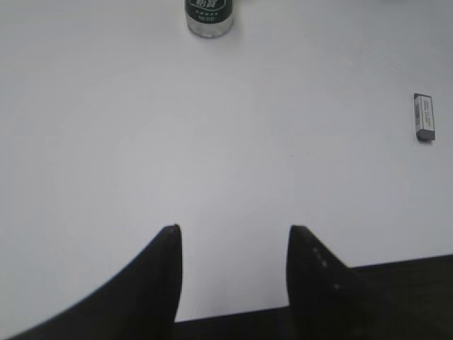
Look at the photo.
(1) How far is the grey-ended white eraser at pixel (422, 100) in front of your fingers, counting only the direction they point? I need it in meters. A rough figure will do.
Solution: About 0.29 meters along the axis.
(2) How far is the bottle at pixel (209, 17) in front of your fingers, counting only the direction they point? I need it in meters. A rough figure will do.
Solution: About 0.33 meters along the axis.
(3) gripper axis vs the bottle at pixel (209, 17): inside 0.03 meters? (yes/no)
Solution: No.
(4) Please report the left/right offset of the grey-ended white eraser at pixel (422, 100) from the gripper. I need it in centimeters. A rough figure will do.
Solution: It's 21 centimeters right.
